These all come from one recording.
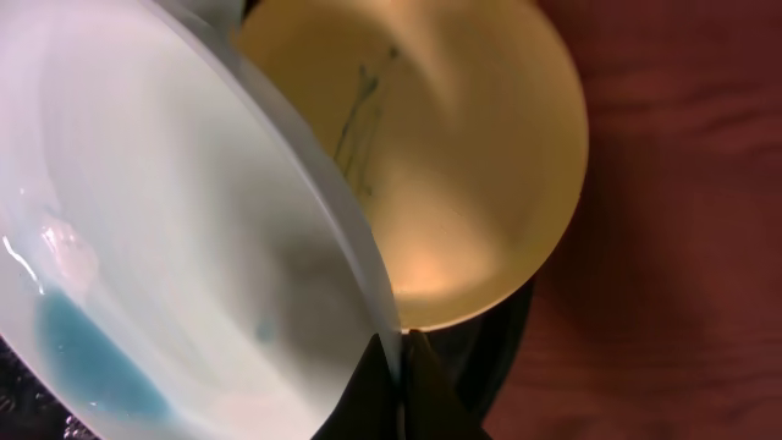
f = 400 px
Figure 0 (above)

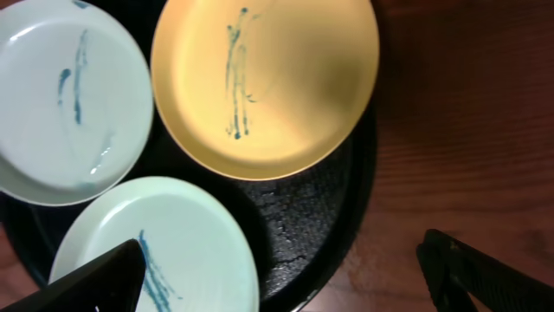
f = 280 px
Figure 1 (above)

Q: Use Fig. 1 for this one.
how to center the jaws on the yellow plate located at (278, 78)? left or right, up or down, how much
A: right by 0.2 centimetres, then up by 3.3 centimetres
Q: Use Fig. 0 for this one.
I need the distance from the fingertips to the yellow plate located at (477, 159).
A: 13.8 centimetres
